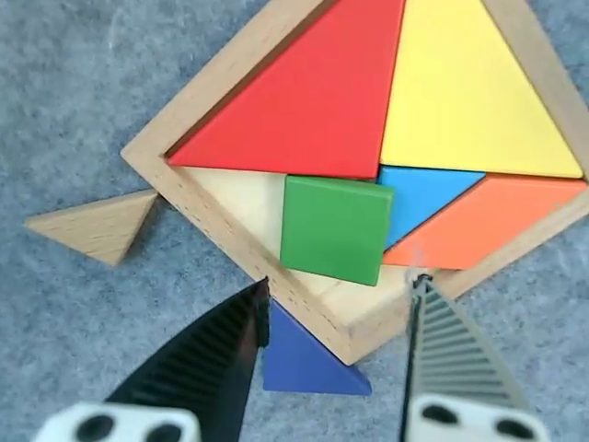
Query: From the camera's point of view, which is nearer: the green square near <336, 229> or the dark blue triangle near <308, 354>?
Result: The green square.
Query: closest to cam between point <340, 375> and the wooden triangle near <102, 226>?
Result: The wooden triangle near <102, 226>.
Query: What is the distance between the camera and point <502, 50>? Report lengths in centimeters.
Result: Roughly 12.1 centimetres.
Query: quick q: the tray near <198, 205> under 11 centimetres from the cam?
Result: No.
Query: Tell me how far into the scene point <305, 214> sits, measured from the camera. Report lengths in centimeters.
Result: Roughly 13.9 centimetres.
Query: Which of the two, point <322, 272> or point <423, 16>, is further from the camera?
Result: Point <322, 272>.
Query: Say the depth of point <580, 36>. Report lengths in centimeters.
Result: Roughly 12.8 centimetres.
